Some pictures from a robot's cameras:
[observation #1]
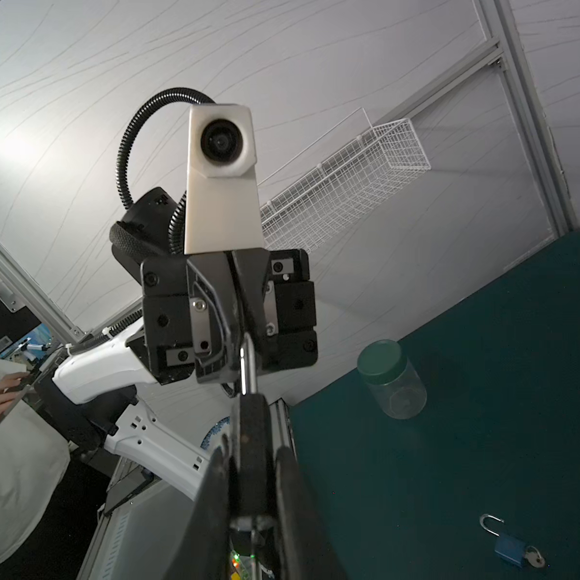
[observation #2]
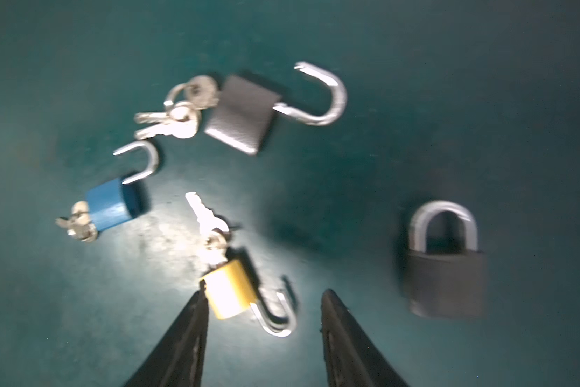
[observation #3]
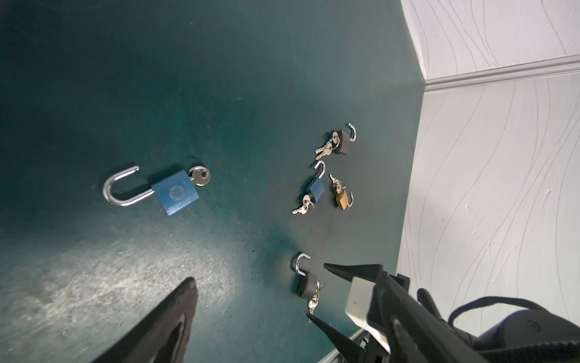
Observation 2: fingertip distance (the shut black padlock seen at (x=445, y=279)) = 8.5 cm
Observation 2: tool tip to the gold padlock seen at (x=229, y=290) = 3.8 cm
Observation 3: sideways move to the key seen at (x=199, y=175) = left 6.9 cm
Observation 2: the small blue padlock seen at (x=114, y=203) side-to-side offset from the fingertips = left 8.4 cm
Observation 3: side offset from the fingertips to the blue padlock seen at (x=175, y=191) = left 7.9 cm
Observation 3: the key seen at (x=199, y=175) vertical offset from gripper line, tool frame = up 1.2 cm
